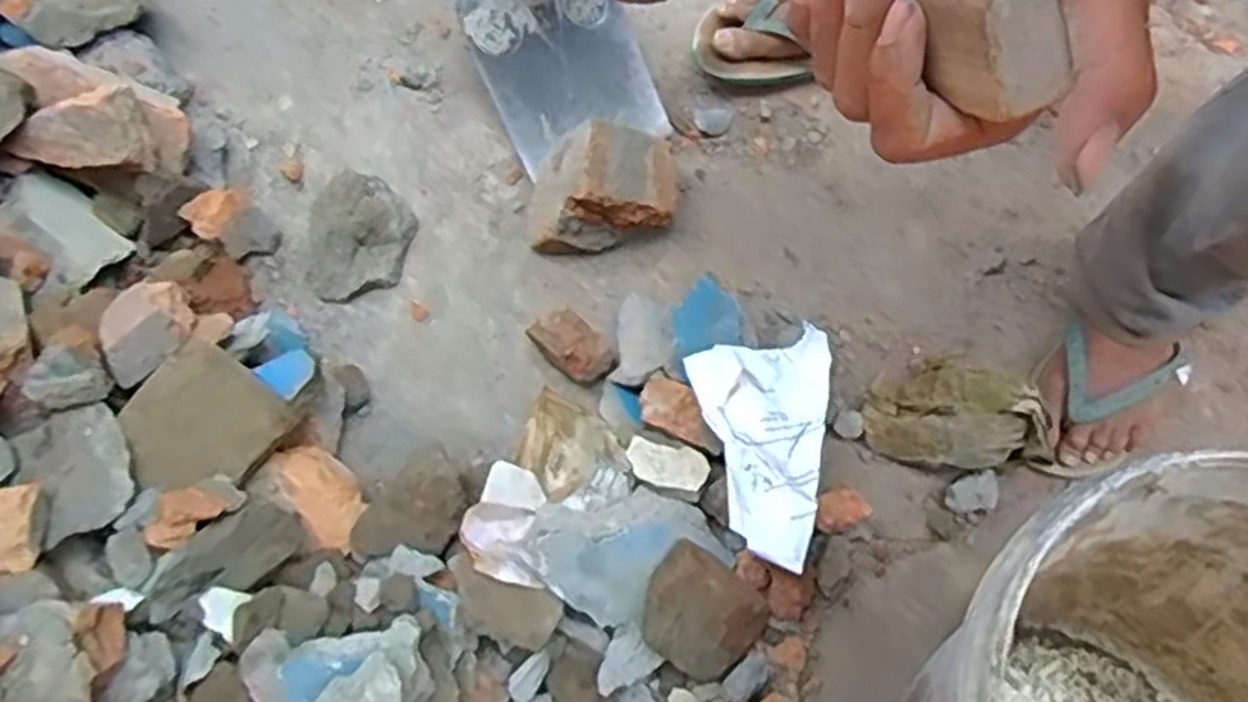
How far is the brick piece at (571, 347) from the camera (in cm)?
83.3
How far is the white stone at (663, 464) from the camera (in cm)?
75.7
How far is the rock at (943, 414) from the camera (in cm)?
80.1
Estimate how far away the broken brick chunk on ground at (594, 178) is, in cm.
87.6
